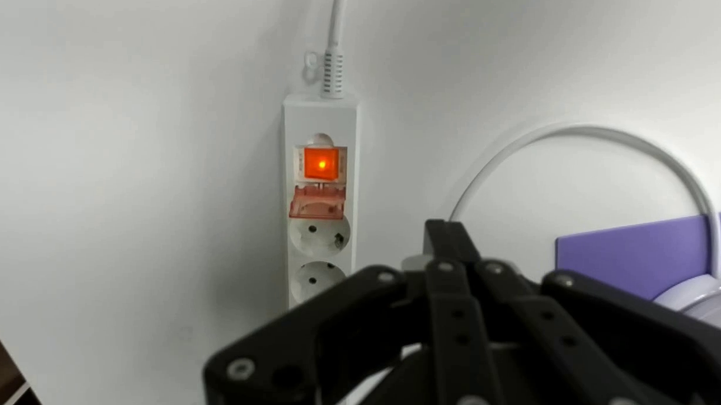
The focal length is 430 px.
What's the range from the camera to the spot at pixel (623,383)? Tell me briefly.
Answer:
It's roughly 0.074 m from the lens.
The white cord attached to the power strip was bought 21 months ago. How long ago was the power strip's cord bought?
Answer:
The cord was bought 21 months ago.
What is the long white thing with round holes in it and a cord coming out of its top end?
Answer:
It is a power strip with sockets.
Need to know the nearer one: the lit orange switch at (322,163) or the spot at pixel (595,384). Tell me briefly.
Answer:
It looks like the spot at pixel (595,384) is nearer.
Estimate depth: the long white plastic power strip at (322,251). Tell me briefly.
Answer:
Maybe 0.302 m.
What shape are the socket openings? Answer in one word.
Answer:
Round
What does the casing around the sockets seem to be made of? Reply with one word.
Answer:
Plastic
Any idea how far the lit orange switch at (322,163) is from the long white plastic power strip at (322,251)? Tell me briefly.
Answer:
Just about 0.065 m.
